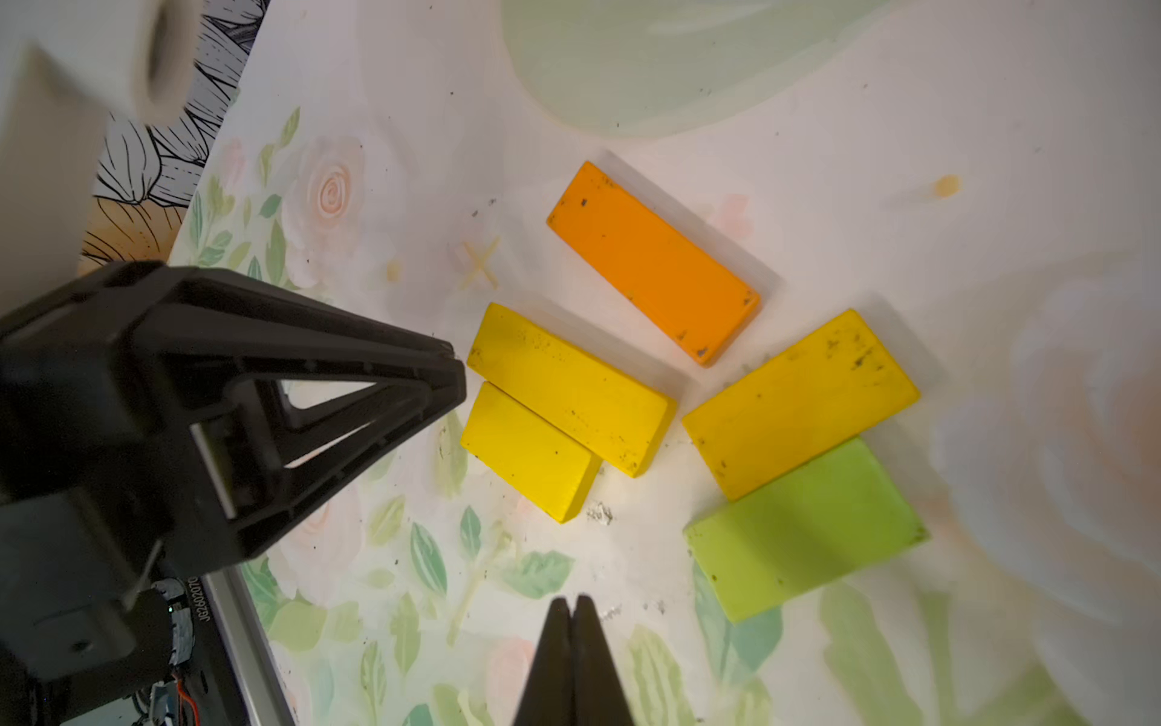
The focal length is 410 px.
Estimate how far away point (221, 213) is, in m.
0.33
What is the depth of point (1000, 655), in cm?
11.1
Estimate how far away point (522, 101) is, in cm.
19.6
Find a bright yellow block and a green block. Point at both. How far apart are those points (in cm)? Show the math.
Bright yellow block: at (526, 449), depth ≈ 16.8 cm
Green block: at (828, 520), depth ≈ 12.1 cm
Offset in the image plane ≈ 9.6 cm
Depth offset = 16.8 - 12.1 = 4.7 cm
Total distance = sqrt(offset in the image plane^2 + depth offset^2) = sqrt(9.6^2 + 4.7^2) = 10.7 cm
